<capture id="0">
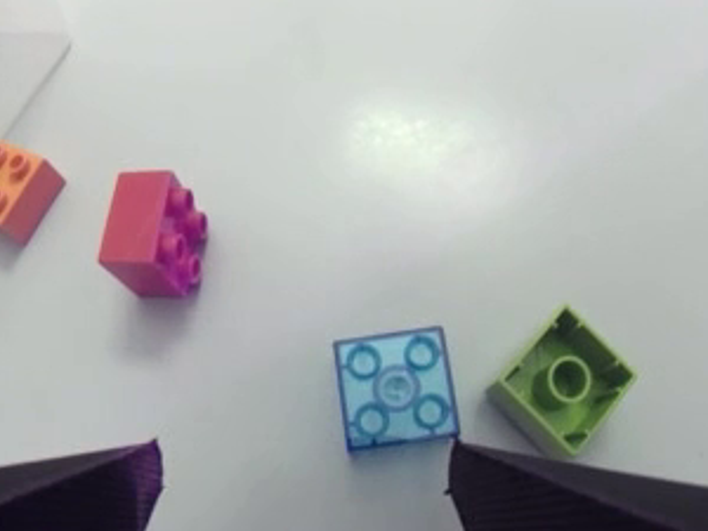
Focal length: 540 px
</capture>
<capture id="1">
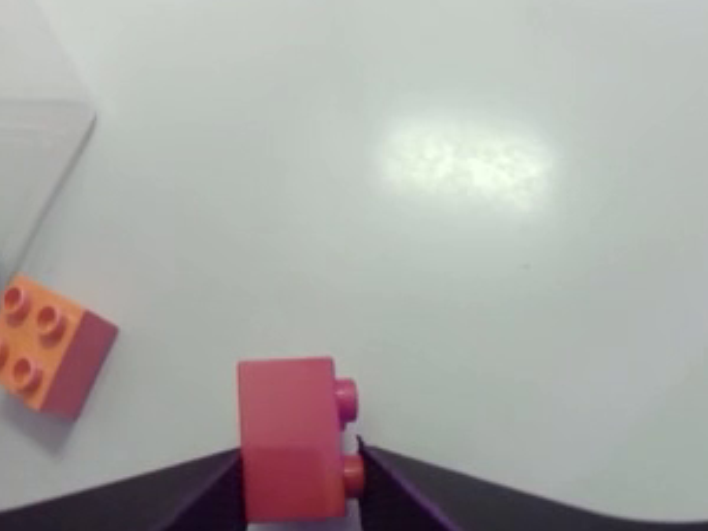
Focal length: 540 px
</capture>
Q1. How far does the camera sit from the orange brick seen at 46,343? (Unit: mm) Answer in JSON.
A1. {"estimate_mm": 136}

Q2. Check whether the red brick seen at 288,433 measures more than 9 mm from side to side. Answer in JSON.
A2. {"estimate": true}

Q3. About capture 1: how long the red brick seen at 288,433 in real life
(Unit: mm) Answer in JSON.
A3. {"estimate_mm": 30}

